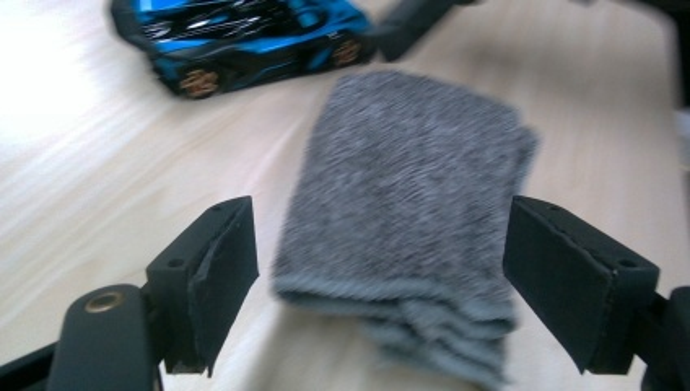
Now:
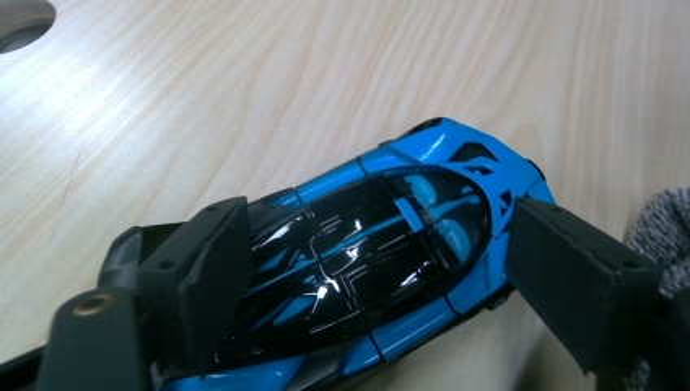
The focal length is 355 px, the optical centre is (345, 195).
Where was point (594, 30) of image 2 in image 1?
out of view
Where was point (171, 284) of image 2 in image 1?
on the gripper
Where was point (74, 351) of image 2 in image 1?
on the gripper
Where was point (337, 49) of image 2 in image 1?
out of view
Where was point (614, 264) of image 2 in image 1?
on the gripper
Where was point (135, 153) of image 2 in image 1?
out of view
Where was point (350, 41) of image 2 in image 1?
out of view
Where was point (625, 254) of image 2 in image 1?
on the gripper
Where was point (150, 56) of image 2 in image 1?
out of view
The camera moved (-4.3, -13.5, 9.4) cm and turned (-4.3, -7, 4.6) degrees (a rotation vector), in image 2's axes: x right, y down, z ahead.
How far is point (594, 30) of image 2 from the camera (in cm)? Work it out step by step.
In image 1: out of view, so can't triangulate
Estimated depth ≈ 19.9 cm
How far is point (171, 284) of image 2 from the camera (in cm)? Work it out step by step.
In image 1: it moves with the camera, so can't triangulate
Estimated depth ≈ 6.1 cm
